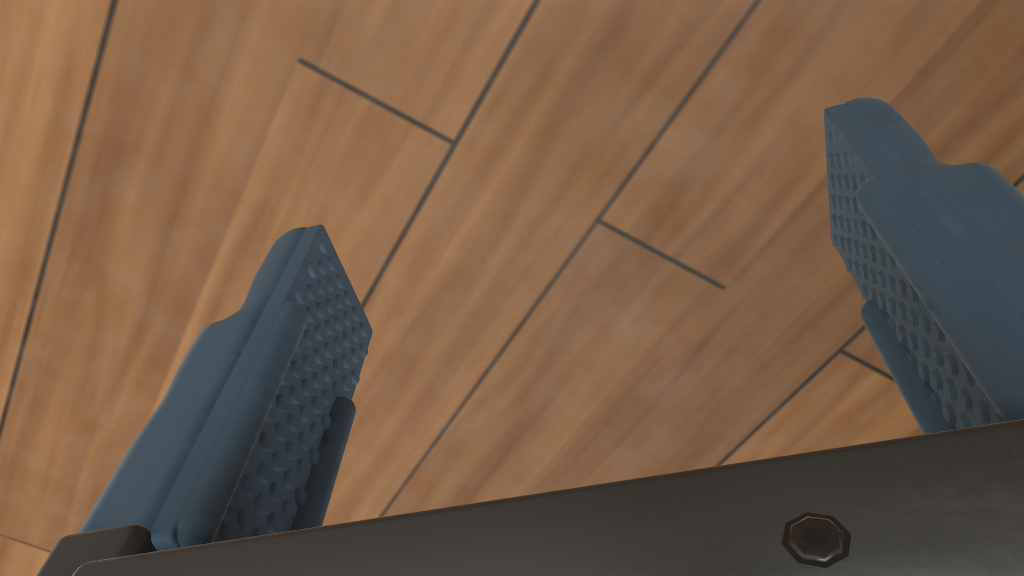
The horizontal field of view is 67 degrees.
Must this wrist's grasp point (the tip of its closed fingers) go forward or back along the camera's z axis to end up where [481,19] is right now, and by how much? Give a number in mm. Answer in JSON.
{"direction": "forward", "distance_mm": 442}

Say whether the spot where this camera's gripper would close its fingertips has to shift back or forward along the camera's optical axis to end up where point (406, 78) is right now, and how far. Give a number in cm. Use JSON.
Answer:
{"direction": "forward", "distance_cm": 47.0}

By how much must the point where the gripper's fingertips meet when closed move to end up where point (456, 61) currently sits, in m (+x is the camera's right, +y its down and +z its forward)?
(-0.056, -0.167, 0.461)

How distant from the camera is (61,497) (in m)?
0.927

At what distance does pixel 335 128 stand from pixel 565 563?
626 millimetres

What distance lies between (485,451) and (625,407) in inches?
6.42

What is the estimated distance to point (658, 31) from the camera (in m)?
0.594

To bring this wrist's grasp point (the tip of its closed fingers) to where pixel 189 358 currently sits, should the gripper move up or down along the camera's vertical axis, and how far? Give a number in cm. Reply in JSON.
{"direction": "down", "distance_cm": 2.2}

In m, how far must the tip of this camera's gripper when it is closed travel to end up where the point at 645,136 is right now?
0.512

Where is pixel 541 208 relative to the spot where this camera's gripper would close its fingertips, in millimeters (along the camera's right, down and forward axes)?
(14, -58, 531)

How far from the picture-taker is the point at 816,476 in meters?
0.062

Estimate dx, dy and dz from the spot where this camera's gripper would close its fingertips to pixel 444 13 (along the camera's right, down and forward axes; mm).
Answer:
(-64, -197, 441)

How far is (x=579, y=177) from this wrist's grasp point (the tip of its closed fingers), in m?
0.521

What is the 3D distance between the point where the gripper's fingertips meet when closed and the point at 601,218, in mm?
540

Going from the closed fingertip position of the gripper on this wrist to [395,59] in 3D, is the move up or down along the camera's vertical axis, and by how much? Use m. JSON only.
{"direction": "up", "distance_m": 0.169}

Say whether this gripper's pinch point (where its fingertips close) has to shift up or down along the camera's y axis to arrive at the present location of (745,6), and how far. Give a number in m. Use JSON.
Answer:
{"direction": "up", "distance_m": 0.198}

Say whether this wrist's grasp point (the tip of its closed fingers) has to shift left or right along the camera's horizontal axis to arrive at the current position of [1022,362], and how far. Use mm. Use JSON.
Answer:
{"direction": "right", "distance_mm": 39}

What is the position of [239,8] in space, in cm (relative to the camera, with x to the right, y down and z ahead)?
(-20.8, -21.4, 59.7)

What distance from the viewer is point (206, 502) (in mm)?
97

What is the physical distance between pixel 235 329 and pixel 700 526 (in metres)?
0.089
